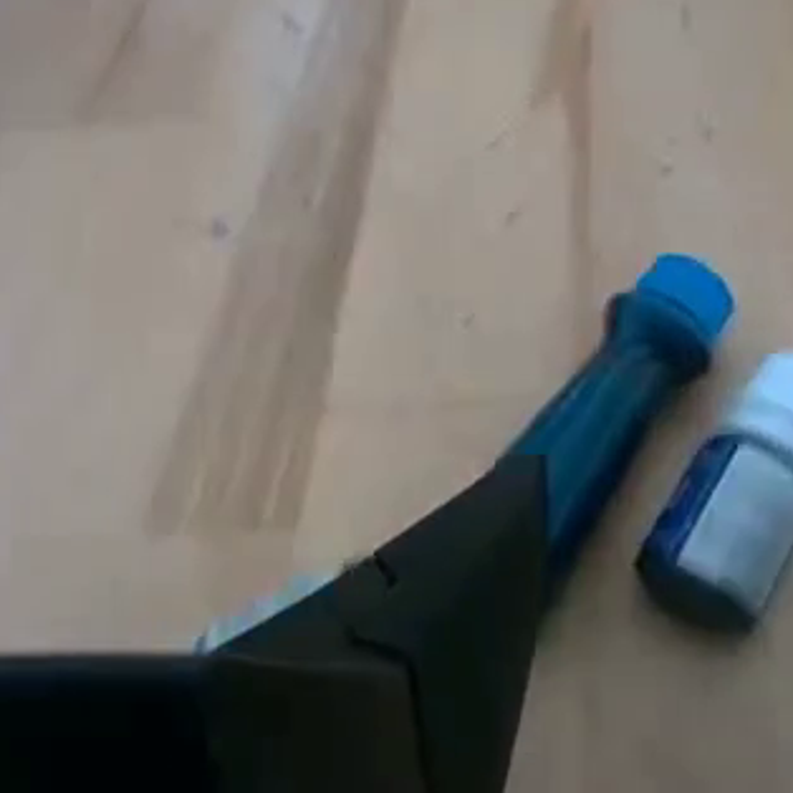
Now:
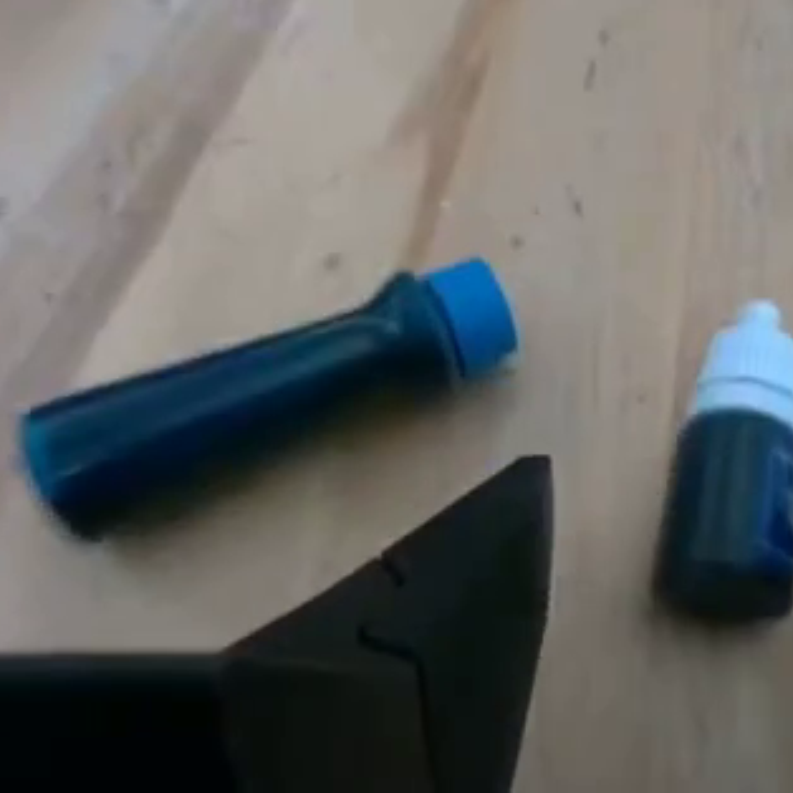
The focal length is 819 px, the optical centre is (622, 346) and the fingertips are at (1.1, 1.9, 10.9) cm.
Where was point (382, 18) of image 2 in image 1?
[488, 4]
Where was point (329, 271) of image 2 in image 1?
[515, 222]
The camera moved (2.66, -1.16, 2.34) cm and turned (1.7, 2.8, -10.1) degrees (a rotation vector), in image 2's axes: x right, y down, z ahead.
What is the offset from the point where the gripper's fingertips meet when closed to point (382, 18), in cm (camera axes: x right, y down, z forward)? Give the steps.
Match in image 1: (488, 4)
Lens distortion: small
Corrected for the turn = (488, 4) rotated by (-1.7, -2.8, 10.1) degrees = (509, 8)
Disparity in x = 509 - 382 = 127 px
Pixels from centre = 509 - 622 = -113 px
Depth = (focal length × move right - pixels from centre × move ahead) / disparity = (819 × 2.66 - (-113) × 2.34) / 127 = (2178.54 - (-264.42)) / 127 = 2442.96 / 127 = 19.2 cm
Right of the camera = (x - centre x) × depth / focal length = (382 - 622) × 19.2 / 819 = -5.6 cm
Down from the camera = (y - centre y) × depth / focal length = (18 - 346) × 19.2 / 819 = -7.7 cm
Offset = (right, down, depth) - fingertips = (-5.6, -7.7, 19.2) - (1.1, 1.9, 10.9) = (-6.7, -9.6, 8.3) cm
Between the fingers? no
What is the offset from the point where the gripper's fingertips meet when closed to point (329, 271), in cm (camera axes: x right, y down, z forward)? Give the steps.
Match in image 1: (515, 222)
Lens distortion: small
Corrected for the turn = (515, 222) rotated by (-1.7, -2.8, 10.1) degrees = (496, 225)
Disparity in x = 496 - 329 = 167 px
Pixels from centre = 496 - 622 = -126 px
Depth = (focal length × move right - pixels from centre × move ahead) / disparity = (819 × 2.66 - (-126) × 2.34) / 167 = (2178.54 - (-294.84)) / 167 = 2473.38 / 167 = 14.8 cm
Right of the camera = (x - centre x) × depth / focal length = (329 - 622) × 14.8 / 819 = -5.3 cm
Down from the camera = (y - centre y) × depth / focal length = (271 - 346) × 14.8 / 819 = -1.4 cm
Offset = (right, down, depth) - fingertips = (-5.3, -1.4, 14.8) - (1.1, 1.9, 10.9) = (-6.4, -3.3, 3.9) cm
Between the fingers? no
